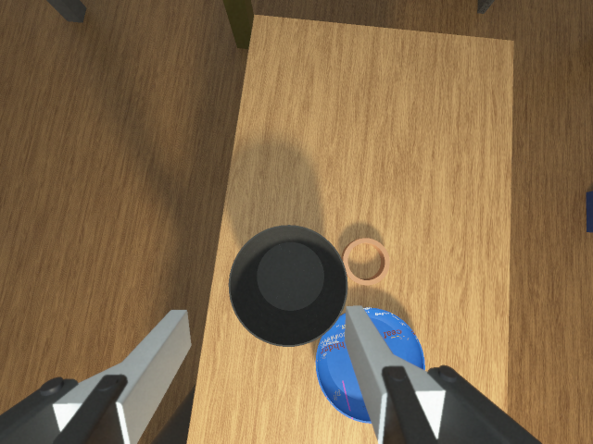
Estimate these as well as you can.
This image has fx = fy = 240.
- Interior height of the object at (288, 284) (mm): 124 millimetres
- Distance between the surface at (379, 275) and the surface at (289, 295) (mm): 190 millimetres
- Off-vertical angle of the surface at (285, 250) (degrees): 90°
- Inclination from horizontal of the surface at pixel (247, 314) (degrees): 85°
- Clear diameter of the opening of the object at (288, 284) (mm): 187 millimetres
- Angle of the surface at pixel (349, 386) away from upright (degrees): 90°
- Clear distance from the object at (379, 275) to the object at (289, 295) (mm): 29 millimetres
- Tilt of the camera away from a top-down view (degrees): 7°
